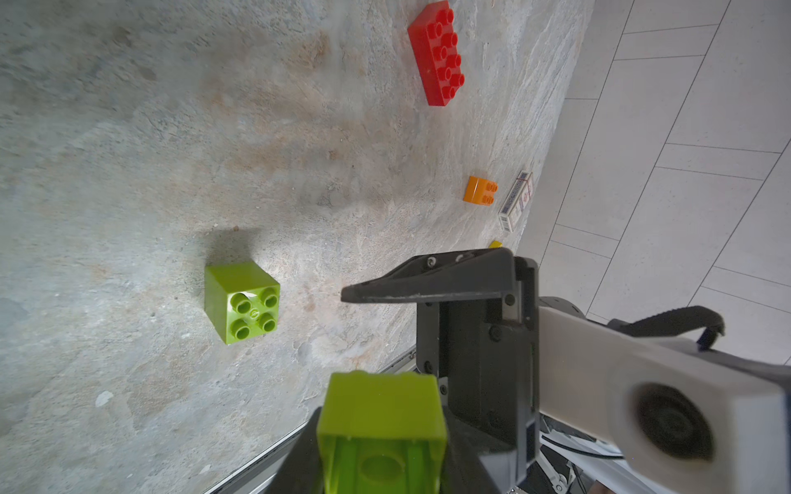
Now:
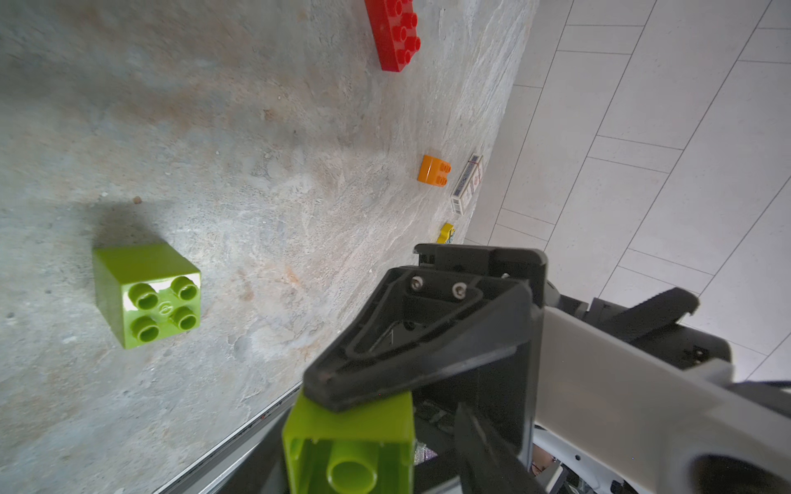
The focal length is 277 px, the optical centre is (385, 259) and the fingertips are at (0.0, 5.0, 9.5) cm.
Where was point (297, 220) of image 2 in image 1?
[353, 241]
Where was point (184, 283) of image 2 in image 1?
[268, 293]
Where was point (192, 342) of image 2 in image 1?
[266, 345]
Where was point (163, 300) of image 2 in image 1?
[253, 306]
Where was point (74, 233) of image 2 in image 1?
[195, 254]
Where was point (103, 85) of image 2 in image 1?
[221, 146]
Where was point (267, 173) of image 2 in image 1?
[330, 202]
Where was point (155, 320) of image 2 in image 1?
[247, 322]
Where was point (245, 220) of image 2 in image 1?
[311, 242]
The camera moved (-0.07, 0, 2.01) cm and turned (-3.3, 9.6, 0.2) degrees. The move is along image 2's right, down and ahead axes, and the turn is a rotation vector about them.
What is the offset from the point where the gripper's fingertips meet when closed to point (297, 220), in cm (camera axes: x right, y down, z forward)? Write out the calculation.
Match in image 1: (353, 241)
Lens distortion: small
Corrected for the turn = (353, 241) rotated by (3.3, -9.6, -0.2) degrees = (304, 224)
Disparity in x = 304 - 297 = 7 px, too small to triangulate
Depth ≈ 22.2 cm
Right of the camera = (x - centre x) · depth / focal length = (297 - 385) · 22.2 / 277 = -7.1 cm
Down from the camera = (y - centre y) · depth / focal length = (220 - 259) · 22.2 / 277 = -3.1 cm
From the fingertips = (right, down, depth) - fingertips = (-7.1, -3.1, 22.2) - (0.0, 5.0, 9.5) = (-7.1, -8.1, 12.7) cm
Would closing now pinch that exact spot? no
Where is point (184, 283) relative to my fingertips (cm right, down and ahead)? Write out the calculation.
Match in image 1: (268, 293)
Lens distortion: small
Corrected for the turn = (268, 293) rotated by (3.3, -9.6, -0.2) degrees = (210, 280)
Disparity in x = 210 - 184 = 26 px
Pixels from centre = 210 - 385 = -175 px
Depth = (focal length · move right - pixels from centre · move ahead) / disparity = (277 · (-0.07) - (-175) · 2.01) / 26 = (-19.39 - (-351.75)) / 26 = 332.36 / 26 = 12.8 cm
Right of the camera = (x - centre x) · depth / focal length = (184 - 385) · 12.8 / 277 = -9.3 cm
Down from the camera = (y - centre y) · depth / focal length = (283 - 259) · 12.8 / 277 = 1.1 cm
From the fingertips = (right, down, depth) - fingertips = (-9.3, 1.1, 12.8) - (0.0, 5.0, 9.5) = (-9.3, -3.9, 3.3) cm
Would closing now pinch that exact spot? no
